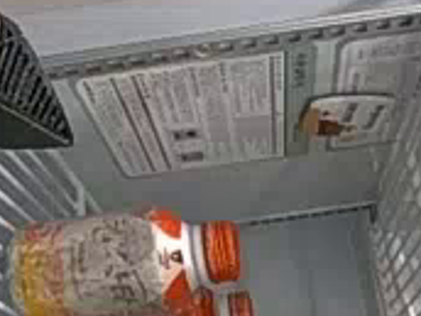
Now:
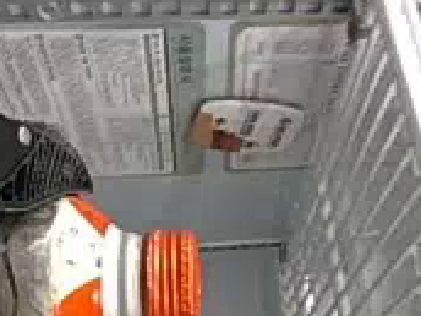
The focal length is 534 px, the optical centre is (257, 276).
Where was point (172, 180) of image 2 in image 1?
[282, 161]
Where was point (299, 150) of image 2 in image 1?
[390, 128]
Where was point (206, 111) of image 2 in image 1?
[315, 107]
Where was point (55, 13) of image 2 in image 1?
[207, 51]
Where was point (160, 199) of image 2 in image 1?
[270, 177]
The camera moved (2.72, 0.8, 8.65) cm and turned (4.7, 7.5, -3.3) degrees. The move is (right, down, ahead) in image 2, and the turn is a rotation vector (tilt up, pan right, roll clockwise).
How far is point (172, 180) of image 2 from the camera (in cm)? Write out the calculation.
Match in image 1: (282, 161)
Lens distortion: small
Corrected for the turn = (282, 161) rotated by (-4.7, -7.5, 3.3) degrees = (217, 206)
Parallax in x = 217 − 172 = 45 px
Pixels from centre = 217 − 257 = -40 px
Depth = (focal length × move right − pixels from centre × move ahead) / parallax = (534 × 2.72 − (-40) × 8.65) / 45 = (1452.48 − (-346)) / 45 = 1798.48 / 45 = 40.0 cm
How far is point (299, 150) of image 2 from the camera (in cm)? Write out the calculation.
Match in image 1: (390, 128)
Lens distortion: small
Corrected for the turn = (390, 128) rotated by (-4.7, -7.5, 3.3) degrees = (323, 183)
Parallax in y = 183 − 150 = 33 px
Pixels from centre = 183 − 276 = -93 px
Depth = (focal length × move down − pixels from centre × move ahead) / parallax = (534 × 0.8 − (-93) × 8.65) / 33 = (427.2 − (-804.45)) / 33 = 1231.65 / 33 = 37.3 cm
